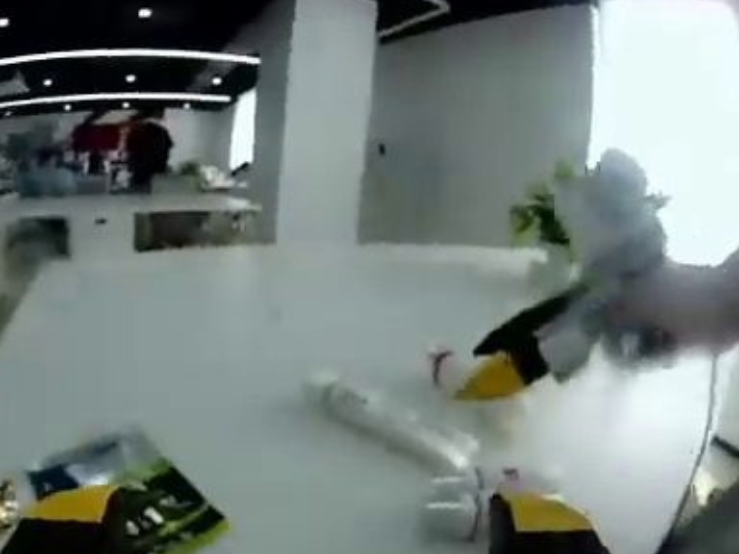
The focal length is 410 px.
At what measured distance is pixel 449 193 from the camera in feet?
10.153

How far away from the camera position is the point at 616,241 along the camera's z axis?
0.725ft

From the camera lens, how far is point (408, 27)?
321.1 centimetres

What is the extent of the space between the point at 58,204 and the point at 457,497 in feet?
10.197

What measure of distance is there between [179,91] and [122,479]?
233.56 inches

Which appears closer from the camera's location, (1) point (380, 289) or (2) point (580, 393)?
(2) point (580, 393)

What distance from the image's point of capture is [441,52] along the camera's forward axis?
3005 millimetres

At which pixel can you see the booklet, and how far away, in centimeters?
(149,510), 22.4 centimeters

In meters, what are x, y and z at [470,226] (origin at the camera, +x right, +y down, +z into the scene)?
(0.761, -0.384, 2.982)

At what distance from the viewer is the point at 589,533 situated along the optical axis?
0.075 meters

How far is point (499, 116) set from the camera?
2.699 meters

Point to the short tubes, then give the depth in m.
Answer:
(476, 501), 0.256 m

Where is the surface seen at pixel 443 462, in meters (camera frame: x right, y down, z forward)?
(0.070, 0.162, 0.331)

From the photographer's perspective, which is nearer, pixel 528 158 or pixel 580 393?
pixel 580 393

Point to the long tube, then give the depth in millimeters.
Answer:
(389, 420), 362 millimeters

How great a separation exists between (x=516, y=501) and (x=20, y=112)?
6212mm

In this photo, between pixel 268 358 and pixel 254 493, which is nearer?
pixel 254 493

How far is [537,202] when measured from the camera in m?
1.151

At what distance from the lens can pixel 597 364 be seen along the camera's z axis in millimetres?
601

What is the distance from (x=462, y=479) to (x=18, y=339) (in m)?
0.595
